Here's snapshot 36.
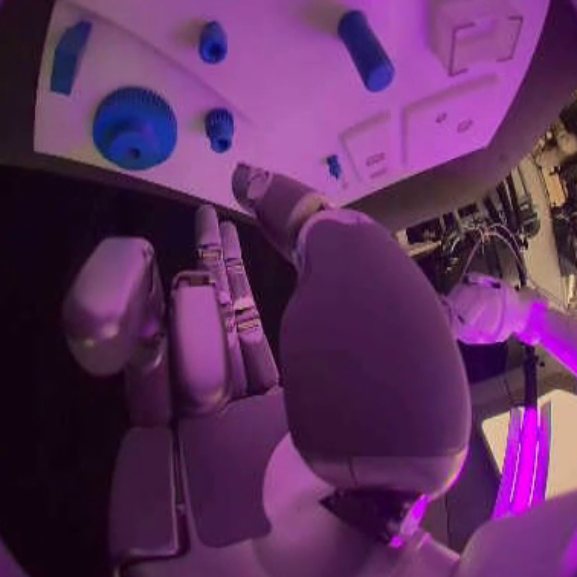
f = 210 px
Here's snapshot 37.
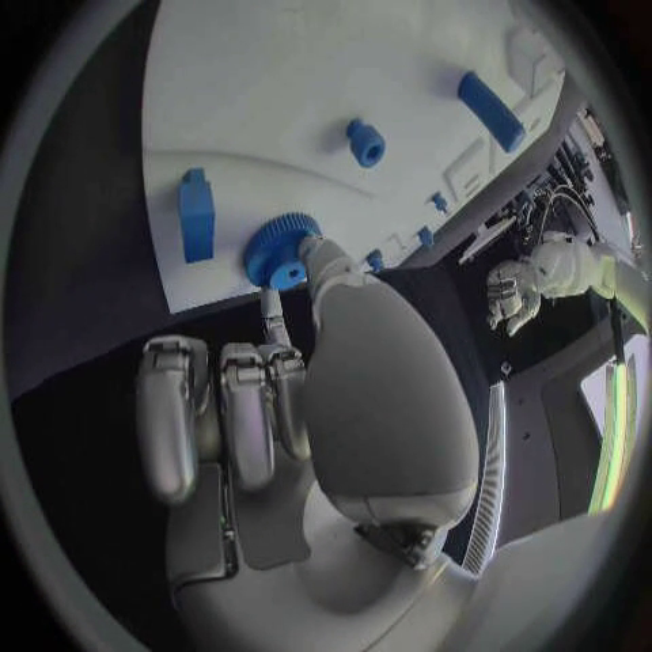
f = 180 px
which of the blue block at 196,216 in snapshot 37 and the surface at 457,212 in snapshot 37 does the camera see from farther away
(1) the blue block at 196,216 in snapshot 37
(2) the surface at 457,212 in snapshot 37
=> 2
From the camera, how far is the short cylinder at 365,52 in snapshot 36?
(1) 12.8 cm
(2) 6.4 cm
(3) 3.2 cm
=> 2
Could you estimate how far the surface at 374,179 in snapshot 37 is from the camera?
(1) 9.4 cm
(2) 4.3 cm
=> 1
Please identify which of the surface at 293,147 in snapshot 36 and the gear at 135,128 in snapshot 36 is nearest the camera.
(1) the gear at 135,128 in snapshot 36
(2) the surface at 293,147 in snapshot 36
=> 1
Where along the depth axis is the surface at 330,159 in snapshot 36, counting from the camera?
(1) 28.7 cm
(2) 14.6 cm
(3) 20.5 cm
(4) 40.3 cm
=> 3
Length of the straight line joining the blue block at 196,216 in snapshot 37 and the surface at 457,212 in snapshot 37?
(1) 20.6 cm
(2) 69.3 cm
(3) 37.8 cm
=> 3
